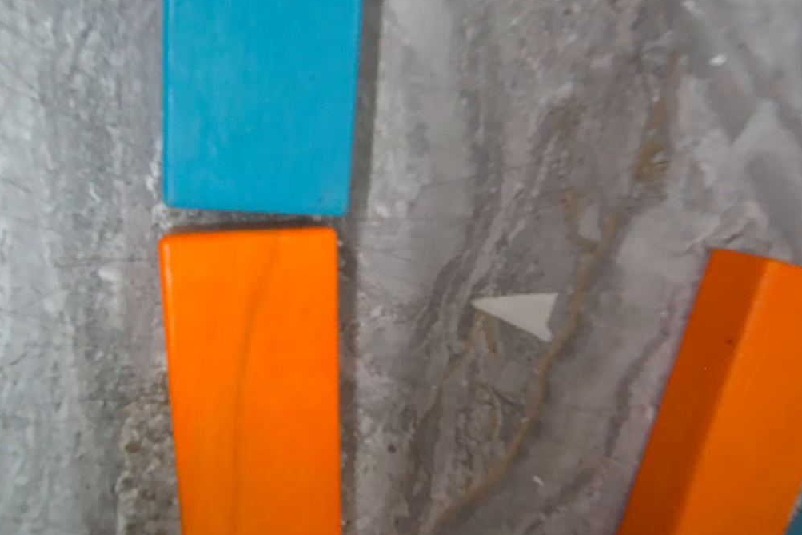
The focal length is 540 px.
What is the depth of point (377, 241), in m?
0.104
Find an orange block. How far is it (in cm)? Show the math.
Location: (250, 286)
Endpoints: (178, 483), (339, 472)
Apparent size = sqrt((339 - 178)**2 + (483 - 472)**2) = 161 px
True size ~ 2.8 cm
Distance from the camera = focal length * true size / apparent size = 540 * 2.8 / 161 = 9.4 cm
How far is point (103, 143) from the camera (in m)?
0.092
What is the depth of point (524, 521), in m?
0.124
